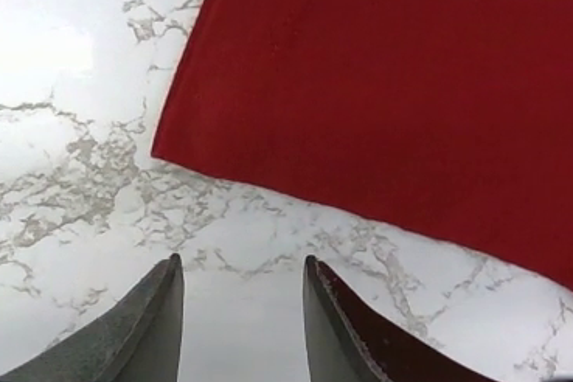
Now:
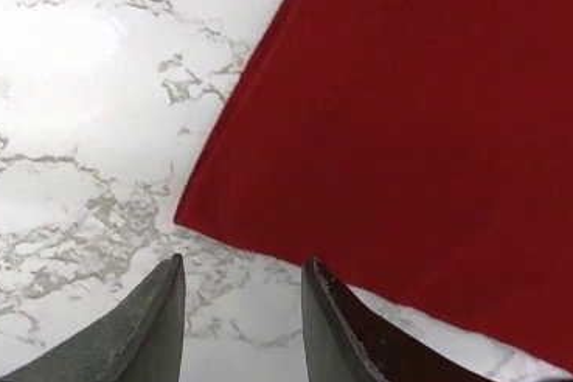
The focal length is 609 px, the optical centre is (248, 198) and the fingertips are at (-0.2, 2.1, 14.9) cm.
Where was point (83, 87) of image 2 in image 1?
[53, 33]
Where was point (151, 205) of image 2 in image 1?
[128, 144]
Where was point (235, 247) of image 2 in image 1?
[212, 178]
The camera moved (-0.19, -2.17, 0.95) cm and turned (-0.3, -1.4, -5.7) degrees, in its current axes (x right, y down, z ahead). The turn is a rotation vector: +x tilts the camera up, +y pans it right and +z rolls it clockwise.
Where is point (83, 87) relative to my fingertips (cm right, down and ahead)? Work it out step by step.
Same point in image 1: (53, 33)
Lens distortion: small
With the camera's turn undone = (53, 33) rotated by (0.3, 1.4, 5.7) degrees = (86, 13)
Parallax in y = 13 - 87 = -74 px
Pixels from centre = 13 - 198 = -185 px
Depth = (focal length * move down - pixels from centre * move ahead) / parallax = (609 * (-2.17) - (-185) * 0.95) / (-74) = (-1321.53 - (-175.75)) / (-74) = -1145.78 / (-74) = 15.5 cm
Right of the camera = (x - centre x) * depth / focal length = (83 - 248) * 15.5 / 609 = -4.2 cm
Down from the camera = (y - centre y) * depth / focal length = (87 - 198) * 15.5 / 609 = -2.8 cm
From the fingertips = (right, down, depth) - fingertips = (-4.2, -2.8, 15.5) - (-0.2, 2.1, 14.9) = (-4.0, -4.9, 0.6) cm
Between the fingers? no
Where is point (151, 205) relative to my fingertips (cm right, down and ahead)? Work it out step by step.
Same point in image 1: (128, 144)
Lens distortion: small
With the camera's turn undone = (128, 144) rotated by (0.3, 1.4, 5.7) degrees = (149, 130)
Parallax in y = 130 - 205 = -75 px
Pixels from centre = 130 - 198 = -68 px
Depth = (focal length * move down - pixels from centre * move ahead) / parallax = (609 * (-2.17) - (-68) * 0.95) / (-75) = (-1321.53 - (-64.6)) / (-75) = -1256.93 / (-75) = 16.8 cm
Right of the camera = (x - centre x) * depth / focal length = (151 - 248) * 16.8 / 609 = -2.7 cm
Down from the camera = (y - centre y) * depth / focal length = (205 - 198) * 16.8 / 609 = 0.2 cm
From the fingertips = (right, down, depth) - fingertips = (-2.7, 0.2, 16.8) - (-0.2, 2.1, 14.9) = (-2.5, -1.9, 1.9) cm
Between the fingers? no
